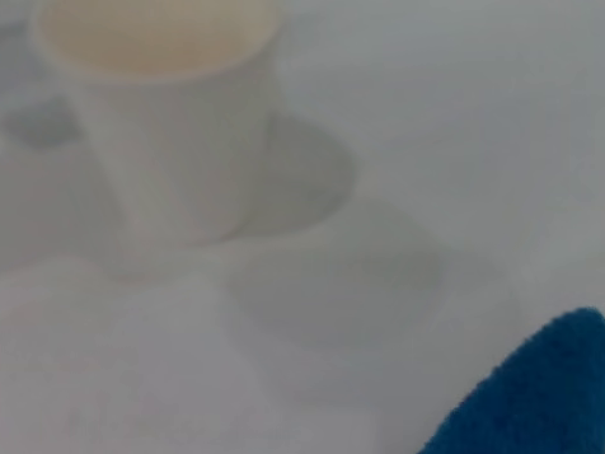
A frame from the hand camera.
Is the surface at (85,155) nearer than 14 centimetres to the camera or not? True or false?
False.
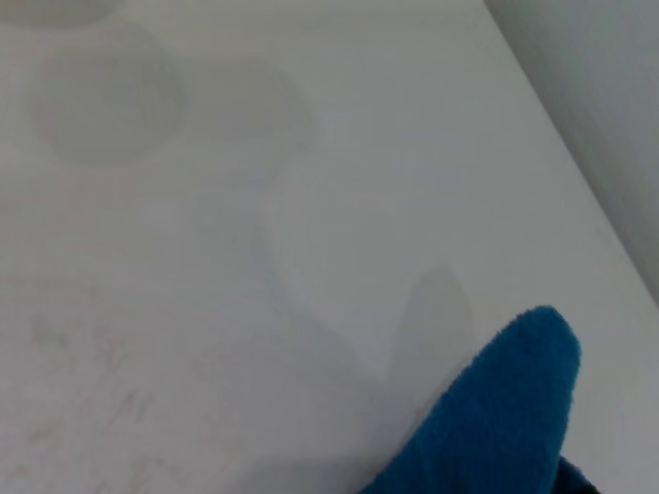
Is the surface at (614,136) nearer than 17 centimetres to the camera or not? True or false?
False.
